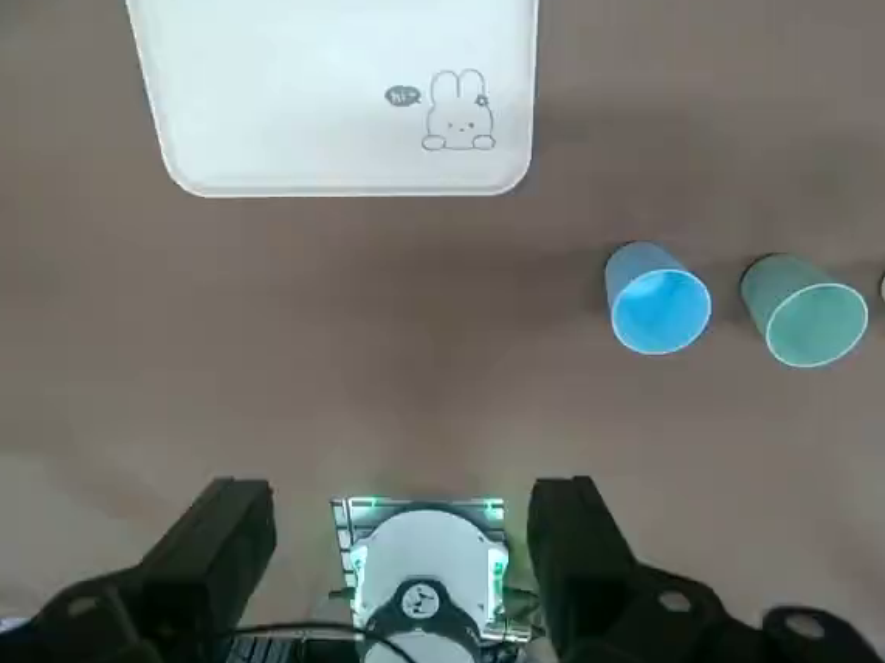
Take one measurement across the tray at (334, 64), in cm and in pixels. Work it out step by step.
Actual span ≈ 31.3 cm
Edges: (140, 61), (535, 61)
Apparent span = 535 - 140 = 395 px
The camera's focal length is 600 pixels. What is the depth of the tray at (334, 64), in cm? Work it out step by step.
Distance from the camera = focal length * actual span / apparent span = 600 * 31.3 / 395 = 47.5 cm
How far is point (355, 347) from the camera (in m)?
0.59
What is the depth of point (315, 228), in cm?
53.6
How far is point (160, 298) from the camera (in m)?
0.57
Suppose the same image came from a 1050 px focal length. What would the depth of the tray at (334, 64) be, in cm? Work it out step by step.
Distance from the camera = focal length * actual span / apparent span = 1050 * 31.3 / 395 = 83.2 cm
